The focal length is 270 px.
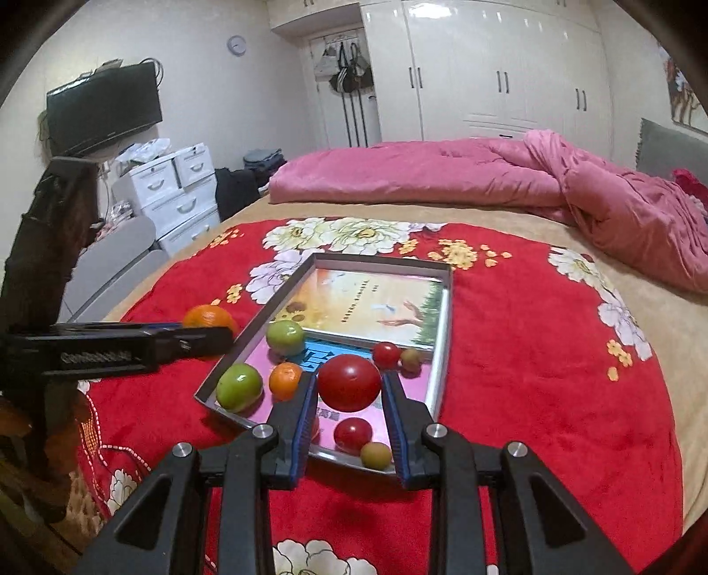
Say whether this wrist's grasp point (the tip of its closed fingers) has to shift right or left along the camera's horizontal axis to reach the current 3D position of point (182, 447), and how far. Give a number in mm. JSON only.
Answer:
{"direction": "left", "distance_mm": 52}

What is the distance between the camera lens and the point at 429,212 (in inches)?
24.85

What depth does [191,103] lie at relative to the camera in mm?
1365

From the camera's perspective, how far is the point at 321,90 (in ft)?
8.385

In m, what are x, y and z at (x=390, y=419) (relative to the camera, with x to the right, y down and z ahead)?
(0.015, 0.041, 0.094)

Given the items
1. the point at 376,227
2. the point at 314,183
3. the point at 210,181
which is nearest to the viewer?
the point at 376,227

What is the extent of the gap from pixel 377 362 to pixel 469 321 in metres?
0.131

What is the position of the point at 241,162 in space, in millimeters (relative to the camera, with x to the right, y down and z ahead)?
(-982, -1327, 2040)

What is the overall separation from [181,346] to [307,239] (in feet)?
1.433

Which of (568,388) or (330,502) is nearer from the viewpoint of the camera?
(330,502)

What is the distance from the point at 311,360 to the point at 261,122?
2.760 meters

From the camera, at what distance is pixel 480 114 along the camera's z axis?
1.804 m

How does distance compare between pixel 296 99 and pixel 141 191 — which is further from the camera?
pixel 296 99

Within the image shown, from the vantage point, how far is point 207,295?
42.3 centimetres

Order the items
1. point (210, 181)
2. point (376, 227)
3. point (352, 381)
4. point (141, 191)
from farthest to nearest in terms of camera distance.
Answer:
point (210, 181) → point (141, 191) → point (376, 227) → point (352, 381)

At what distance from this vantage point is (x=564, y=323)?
0.271 m

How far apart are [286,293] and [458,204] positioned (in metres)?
0.547

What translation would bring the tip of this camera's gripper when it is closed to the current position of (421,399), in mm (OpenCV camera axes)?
(67, 50, 117)

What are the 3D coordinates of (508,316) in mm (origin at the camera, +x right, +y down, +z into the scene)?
(201, 8, 304)

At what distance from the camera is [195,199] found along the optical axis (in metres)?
1.306

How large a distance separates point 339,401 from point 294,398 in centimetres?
2.9

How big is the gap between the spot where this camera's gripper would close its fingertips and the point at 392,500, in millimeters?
127

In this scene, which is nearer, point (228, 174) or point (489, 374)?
point (489, 374)

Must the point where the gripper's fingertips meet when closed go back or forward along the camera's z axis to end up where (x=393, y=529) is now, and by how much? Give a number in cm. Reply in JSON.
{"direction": "forward", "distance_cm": 2.5}

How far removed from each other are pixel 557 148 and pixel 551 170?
80 mm

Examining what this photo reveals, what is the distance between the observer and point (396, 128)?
7.194ft

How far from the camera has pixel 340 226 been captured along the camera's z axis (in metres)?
0.562
